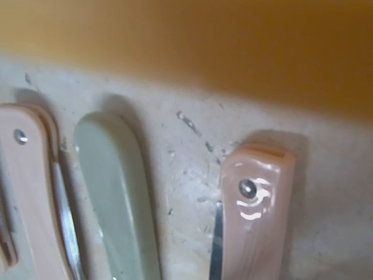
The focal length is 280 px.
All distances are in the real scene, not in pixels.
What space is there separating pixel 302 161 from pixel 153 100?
0.167 ft

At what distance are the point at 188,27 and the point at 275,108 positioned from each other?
3.2 centimetres

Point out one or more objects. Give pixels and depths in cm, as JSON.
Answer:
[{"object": "pink knife", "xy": [250, 246], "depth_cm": 8.0}]

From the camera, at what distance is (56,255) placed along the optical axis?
134 millimetres

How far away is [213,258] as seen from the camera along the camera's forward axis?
0.094 metres

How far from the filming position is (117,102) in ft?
0.342

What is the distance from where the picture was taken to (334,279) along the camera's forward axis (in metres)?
0.079

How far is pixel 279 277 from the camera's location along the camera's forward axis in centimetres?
8.8

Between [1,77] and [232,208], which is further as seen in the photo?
[1,77]

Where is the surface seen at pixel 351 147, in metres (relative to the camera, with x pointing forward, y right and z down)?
(0.067, 0.044, 0.002)

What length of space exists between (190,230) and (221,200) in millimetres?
23

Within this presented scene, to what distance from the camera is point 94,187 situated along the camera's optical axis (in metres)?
0.108

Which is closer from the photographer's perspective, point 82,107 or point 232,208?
point 232,208

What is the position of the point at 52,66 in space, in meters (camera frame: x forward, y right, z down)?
(0.114, -0.045, -0.024)

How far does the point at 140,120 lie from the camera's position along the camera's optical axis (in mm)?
101

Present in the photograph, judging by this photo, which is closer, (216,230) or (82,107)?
(216,230)

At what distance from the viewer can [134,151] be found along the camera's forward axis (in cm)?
10.0
